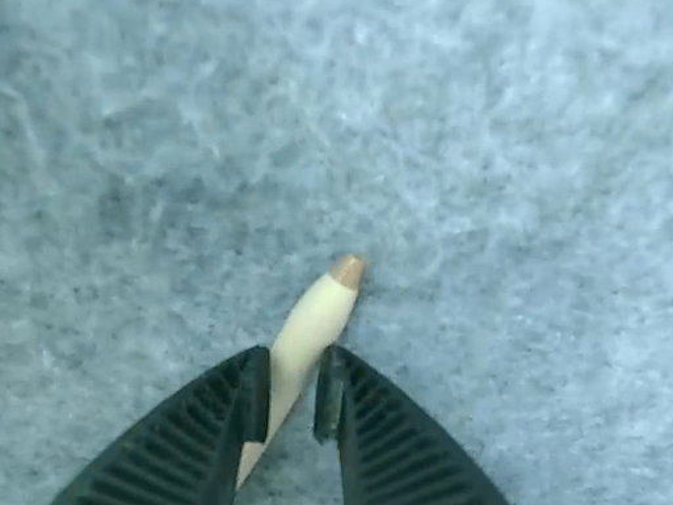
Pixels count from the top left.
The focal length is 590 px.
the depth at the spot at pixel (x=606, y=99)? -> Close to 105mm.
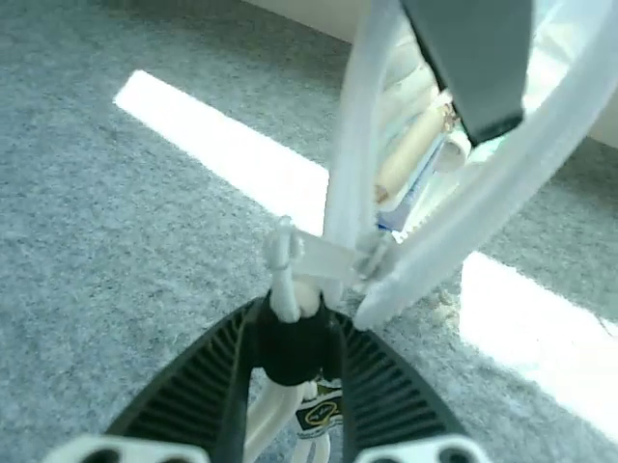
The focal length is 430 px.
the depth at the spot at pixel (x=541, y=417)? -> Close to 216mm.
